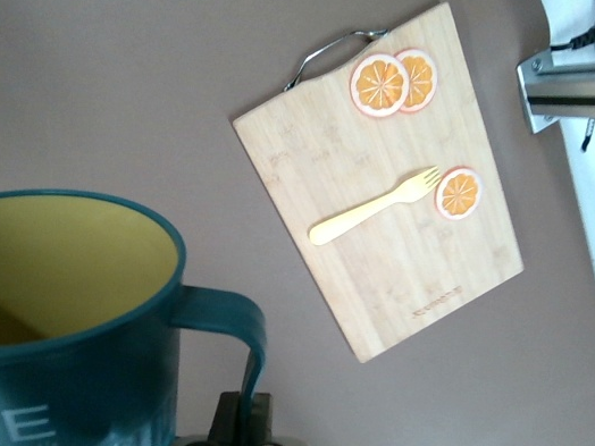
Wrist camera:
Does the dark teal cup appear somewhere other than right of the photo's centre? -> yes
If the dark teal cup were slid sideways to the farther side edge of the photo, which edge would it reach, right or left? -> right
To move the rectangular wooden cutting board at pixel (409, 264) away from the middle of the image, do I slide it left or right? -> right
